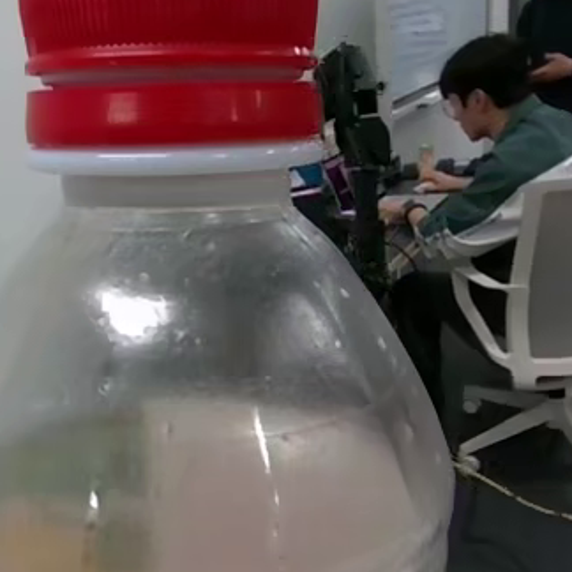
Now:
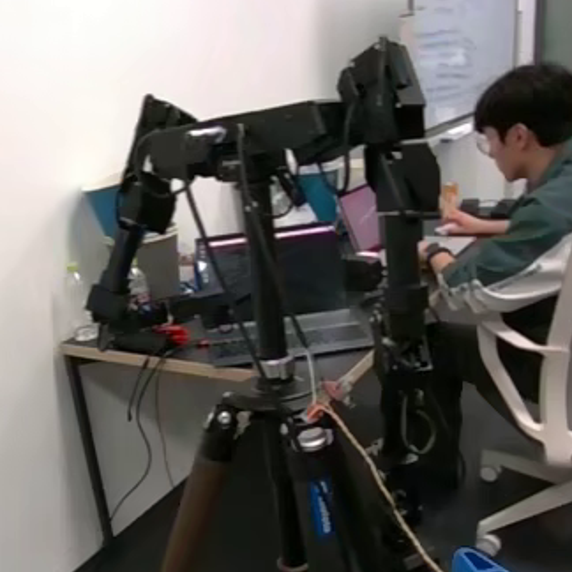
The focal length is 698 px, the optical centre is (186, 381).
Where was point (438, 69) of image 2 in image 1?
[412, 38]
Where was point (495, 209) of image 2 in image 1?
[467, 167]
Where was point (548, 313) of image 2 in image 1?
[509, 255]
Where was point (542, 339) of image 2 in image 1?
[506, 279]
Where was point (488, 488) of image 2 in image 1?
[470, 419]
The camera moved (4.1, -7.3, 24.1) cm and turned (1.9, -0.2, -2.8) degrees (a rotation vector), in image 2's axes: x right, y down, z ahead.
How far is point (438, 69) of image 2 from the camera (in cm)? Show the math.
Same point in image 1: (412, 38)
Lens distortion: too large to triangulate
Estimated depth ≈ 304.7 cm
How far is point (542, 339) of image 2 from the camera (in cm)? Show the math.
Same point in image 1: (506, 279)
Lens distortion: small
With the camera's turn undone = (506, 279) rotated by (-1.9, 0.2, 2.8) degrees = (512, 318)
Disparity in x = 512 − 542 = -30 px
Pixels from centre = 512 − 186 = 326 px
Depth = (focal length × move right − pixels from centre × move ahead) / disparity = (698 × 4.1 − 326 × 24.1) / (-30) = (2861.8 − 7856.6) / (-30) = -4994.8 / (-30) = 166.5 cm
